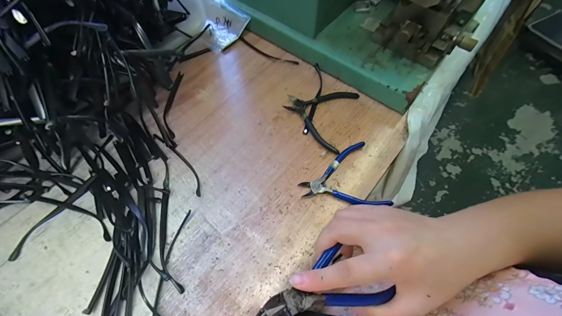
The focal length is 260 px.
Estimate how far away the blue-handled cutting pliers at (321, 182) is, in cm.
36.7
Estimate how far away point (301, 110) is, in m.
0.408
